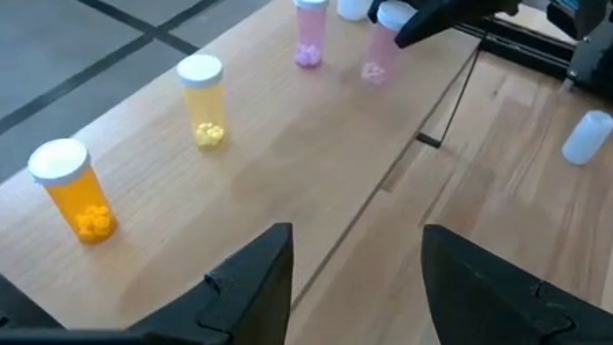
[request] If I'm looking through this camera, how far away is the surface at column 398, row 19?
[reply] 32.6cm
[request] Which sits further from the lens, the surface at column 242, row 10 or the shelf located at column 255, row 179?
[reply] the surface at column 242, row 10
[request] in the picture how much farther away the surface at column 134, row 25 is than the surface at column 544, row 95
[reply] 148.8cm
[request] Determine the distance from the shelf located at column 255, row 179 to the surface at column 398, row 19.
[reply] 16.2cm
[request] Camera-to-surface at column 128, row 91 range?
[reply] 176.5cm
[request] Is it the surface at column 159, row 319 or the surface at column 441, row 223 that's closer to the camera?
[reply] the surface at column 159, row 319
